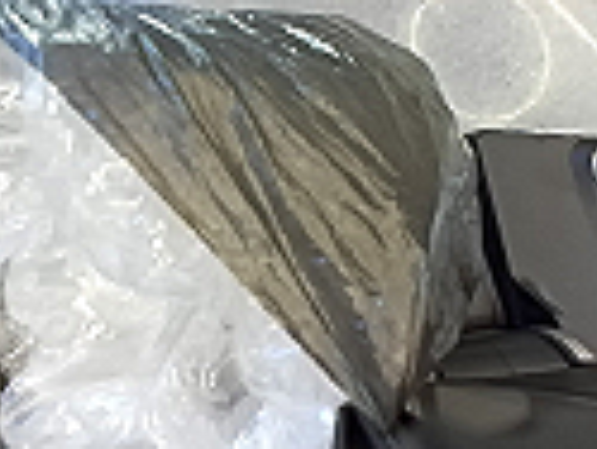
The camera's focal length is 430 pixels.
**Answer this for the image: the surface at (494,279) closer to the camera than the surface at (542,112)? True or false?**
True

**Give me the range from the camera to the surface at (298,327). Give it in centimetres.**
12.0

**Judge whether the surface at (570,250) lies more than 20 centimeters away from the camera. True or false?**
True

